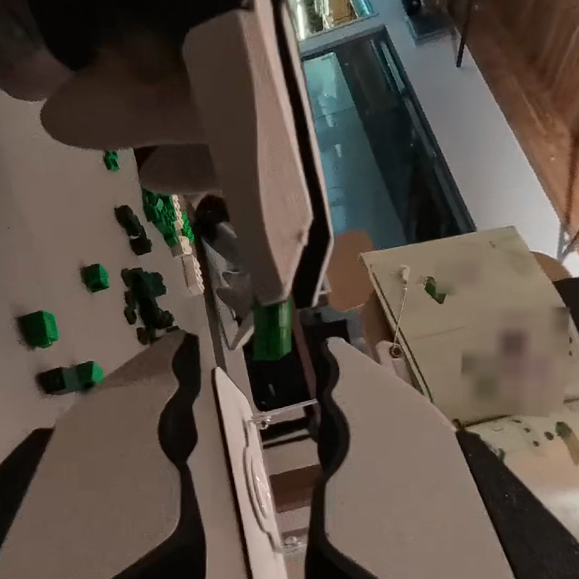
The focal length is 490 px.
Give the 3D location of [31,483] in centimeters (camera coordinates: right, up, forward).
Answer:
(-4.3, -3.2, 7.3)

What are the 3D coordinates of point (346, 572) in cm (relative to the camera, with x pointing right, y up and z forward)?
(0.8, -4.0, 6.3)

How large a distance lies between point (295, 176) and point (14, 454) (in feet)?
0.257

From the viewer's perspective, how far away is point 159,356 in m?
0.111

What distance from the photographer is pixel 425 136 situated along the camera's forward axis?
5263 mm

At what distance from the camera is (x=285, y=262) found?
111 mm

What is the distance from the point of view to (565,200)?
450.3 cm

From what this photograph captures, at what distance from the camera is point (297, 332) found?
1.860 metres

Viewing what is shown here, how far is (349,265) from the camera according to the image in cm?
213.5

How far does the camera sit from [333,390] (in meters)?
0.103

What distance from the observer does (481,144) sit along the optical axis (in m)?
5.033

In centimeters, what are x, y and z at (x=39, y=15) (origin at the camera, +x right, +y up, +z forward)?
(-5.5, 5.7, 11.5)

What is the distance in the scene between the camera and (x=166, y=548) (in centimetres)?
6.3
